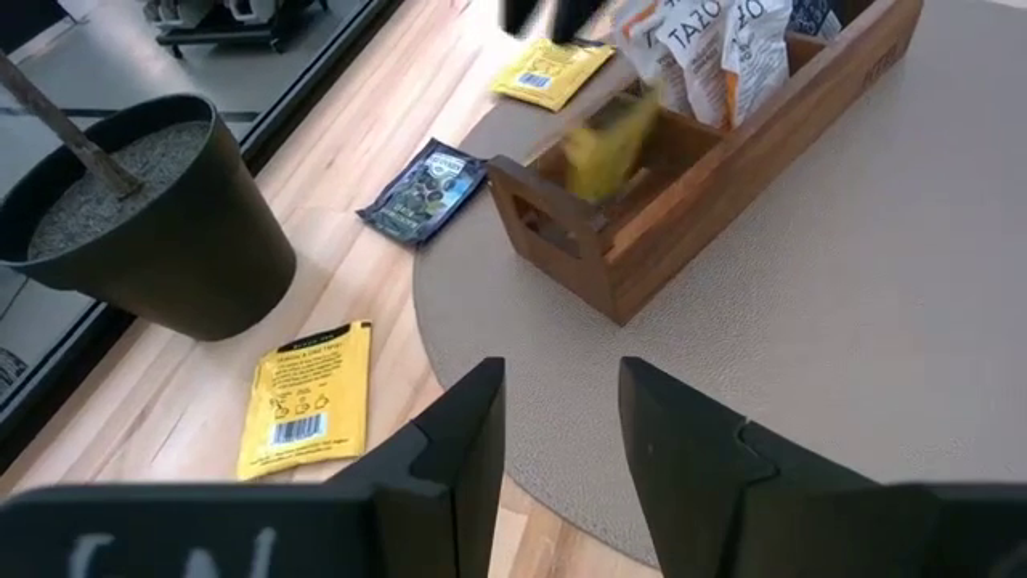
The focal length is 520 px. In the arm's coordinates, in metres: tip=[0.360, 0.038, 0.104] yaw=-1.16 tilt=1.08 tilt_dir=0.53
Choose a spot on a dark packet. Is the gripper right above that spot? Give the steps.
Dark packet: pixel (426, 193)
Spot straight below the gripper: (615, 537)
Offset right in the image ≈ -0.090 m
Offset up in the image ≈ 0.204 m
Image right, in the arm's axes = (cos(yaw), sin(yaw)) = (cos(-1.16), sin(-1.16)) = (0.399, -0.917)
Image up, in the arm's axes = (-sin(yaw), cos(yaw)) = (0.917, 0.399)
Move = offset right · image right + offset up · image up = -0.090 · (0.399, -0.917) + 0.204 · (0.917, 0.399) = (0.151, 0.164) m
Goal = tip + move = (0.360, 0.038) + (0.151, 0.164) = (0.511, 0.202) m
Length of the move = √(0.151² + 0.164²) = 0.223 m
Lined up (within 0.02 m)? 0.223 ≥ 0.02, so no
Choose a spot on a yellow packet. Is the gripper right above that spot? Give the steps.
Yellow packet: pixel (308, 395)
Spot straight below the gripper: (615, 537)
Offset right in the image ≈ -0.141 m
Offset up in the image ≈ 0.074 m
Image right, in the arm's axes = (cos(yaw), sin(yaw)) = (cos(-1.16), sin(-1.16)) = (0.399, -0.917)
Image up, in the arm's axes = (-sin(yaw), cos(yaw)) = (0.917, 0.399)
Move = offset right · image right + offset up · image up = -0.141 · (0.399, -0.917) + 0.074 · (0.917, 0.399) = (0.012, 0.159) m
Goal = tip + move = (0.360, 0.038) + (0.012, 0.159) = (0.372, 0.197) m
Length of the move = √(0.012² + 0.159²) = 0.159 m
Lined up (within 0.02 m)? 0.159 ≥ 0.02, so no
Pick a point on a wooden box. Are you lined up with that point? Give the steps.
Wooden box: pixel (612, 248)
Spot straight below the gripper: (615, 537)
Offset right in the image ≈ 0.015 m
Offset up in the image ≈ 0.090 m
Image right, in the arm's axes = (cos(yaw), sin(yaw)) = (cos(-1.16), sin(-1.16)) = (0.399, -0.917)
Image up, in the arm's axes = (-sin(yaw), cos(yaw)) = (0.917, 0.399)
Move = offset right · image right + offset up · image up = 0.015 · (0.399, -0.917) + 0.090 · (0.917, 0.399) = (0.089, 0.022) m
Goal = tip + move = (0.360, 0.038) + (0.089, 0.022) = (0.449, 0.060) m
Length of the move = √(0.089² + 0.022²) = 0.092 m
Lined up (within 0.02 m)? 0.092 ≥ 0.02, so no
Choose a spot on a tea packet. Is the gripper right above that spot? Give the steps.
Tea packet: pixel (755, 63)
Spot straight below the gripper: (615, 537)
Offset right in the image ≈ 0.091 m
Offset up in the image ≈ 0.172 m
Image right, in the arm's axes = (cos(yaw), sin(yaw)) = (cos(-1.16), sin(-1.16)) = (0.399, -0.917)
Image up, in the arm's axes = (-sin(yaw), cos(yaw)) = (0.917, 0.399)
Move = offset right · image right + offset up · image up = 0.091 · (0.399, -0.917) + 0.172 · (0.917, 0.399) = (0.194, -0.015) m
Goal = tip + move = (0.360, 0.038) + (0.194, -0.015) = (0.554, 0.023) m
Length of the move = √(0.194² + (-0.015)²) = 0.195 m
Lined up (within 0.02 m)? 0.195 ≥ 0.02, so no
